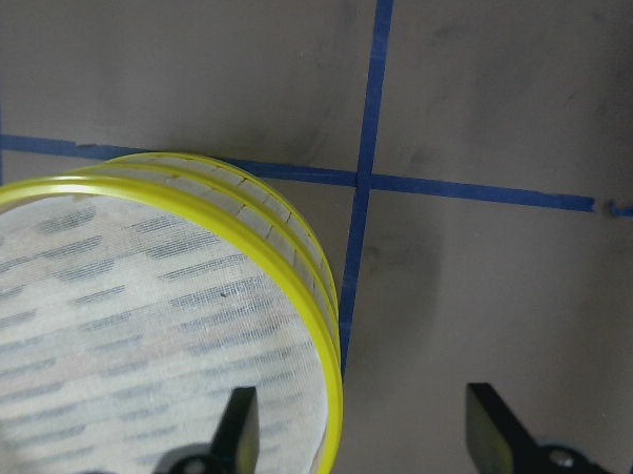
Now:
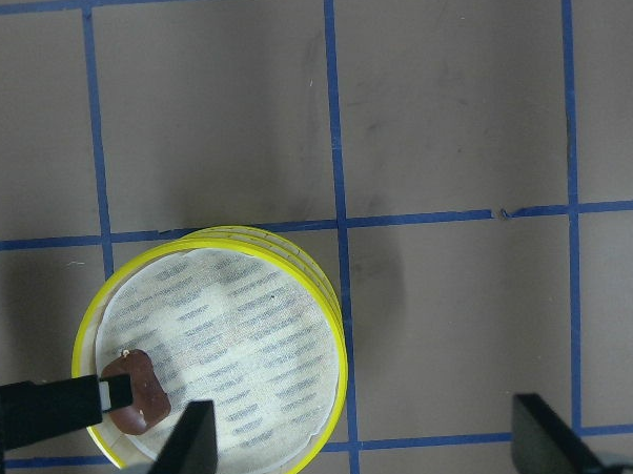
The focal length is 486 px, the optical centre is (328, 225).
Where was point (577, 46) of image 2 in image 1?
out of view
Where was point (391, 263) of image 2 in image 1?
[426, 252]
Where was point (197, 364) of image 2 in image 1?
[95, 376]
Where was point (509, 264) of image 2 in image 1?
[599, 283]
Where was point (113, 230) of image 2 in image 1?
[4, 130]
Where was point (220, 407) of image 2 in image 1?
[128, 443]
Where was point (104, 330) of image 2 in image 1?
out of view
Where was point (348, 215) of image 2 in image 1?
[376, 170]
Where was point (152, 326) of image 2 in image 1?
[26, 306]
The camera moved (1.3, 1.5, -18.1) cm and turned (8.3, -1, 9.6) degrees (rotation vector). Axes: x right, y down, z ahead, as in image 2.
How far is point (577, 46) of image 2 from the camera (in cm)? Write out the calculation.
Match in image 1: out of view, so can't triangulate
Depth ≈ 48.8 cm
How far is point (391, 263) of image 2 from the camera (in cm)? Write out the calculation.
Match in image 1: (426, 252)
Lens distortion: small
Corrected for the turn = (426, 252) rotated by (-8.3, 1, -9.6) degrees = (446, 306)
Shift in x = 446 - 391 = 55 px
Pixels from centre = 446 - 328 = 118 px
Depth = (focal length * move right - pixels from centre * move ahead) / shift = (486 * 1.3 - 118 * (-18.1)) / 55 = (631.8 - (-2135.8)) / 55 = 2767.6 / 55 = 50.3 cm
